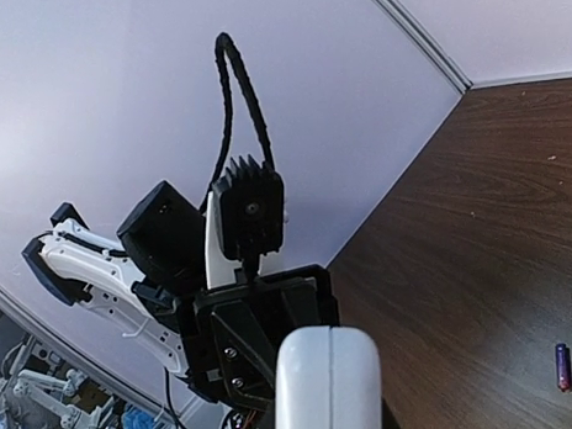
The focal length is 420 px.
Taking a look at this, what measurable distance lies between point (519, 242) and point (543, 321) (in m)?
0.123

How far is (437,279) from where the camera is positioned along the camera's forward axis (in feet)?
1.746

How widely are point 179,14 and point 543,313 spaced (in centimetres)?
78.6

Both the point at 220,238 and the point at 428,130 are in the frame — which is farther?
the point at 428,130

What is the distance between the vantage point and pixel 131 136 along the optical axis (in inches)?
30.09

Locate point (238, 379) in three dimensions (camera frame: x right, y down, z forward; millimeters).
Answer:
(-28, 93, 225)

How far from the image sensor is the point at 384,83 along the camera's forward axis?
0.852m

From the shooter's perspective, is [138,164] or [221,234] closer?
[221,234]

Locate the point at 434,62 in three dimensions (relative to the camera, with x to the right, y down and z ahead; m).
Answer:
(0.335, -0.345, 0.865)

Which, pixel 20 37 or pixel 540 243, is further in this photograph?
pixel 20 37

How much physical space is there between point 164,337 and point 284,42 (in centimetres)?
59.3

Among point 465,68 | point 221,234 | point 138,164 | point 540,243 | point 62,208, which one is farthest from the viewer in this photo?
point 465,68

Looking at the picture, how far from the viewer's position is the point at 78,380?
1.232 metres

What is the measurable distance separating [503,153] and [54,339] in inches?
36.50

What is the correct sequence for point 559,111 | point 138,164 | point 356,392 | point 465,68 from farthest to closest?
point 465,68 > point 138,164 > point 559,111 > point 356,392

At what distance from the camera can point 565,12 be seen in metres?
0.481

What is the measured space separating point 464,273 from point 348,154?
0.424 meters

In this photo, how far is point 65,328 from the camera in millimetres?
791

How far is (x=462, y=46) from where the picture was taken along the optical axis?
77.4 cm

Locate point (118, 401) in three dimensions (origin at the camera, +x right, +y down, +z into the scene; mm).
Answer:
(-570, 630, 1246)

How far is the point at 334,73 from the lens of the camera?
2.713 ft

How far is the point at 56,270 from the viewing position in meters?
0.464

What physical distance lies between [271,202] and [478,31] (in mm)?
696
